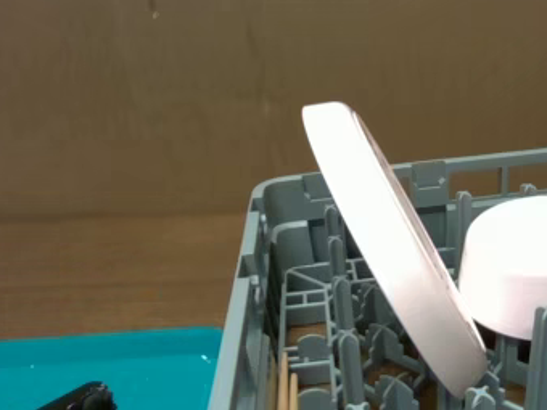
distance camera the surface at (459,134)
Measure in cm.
58 cm
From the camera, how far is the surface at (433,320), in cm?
21 cm
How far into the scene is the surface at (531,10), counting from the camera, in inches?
20 in
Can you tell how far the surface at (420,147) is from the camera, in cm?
59 cm
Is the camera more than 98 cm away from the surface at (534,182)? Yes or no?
No
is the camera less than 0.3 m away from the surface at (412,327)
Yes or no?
Yes
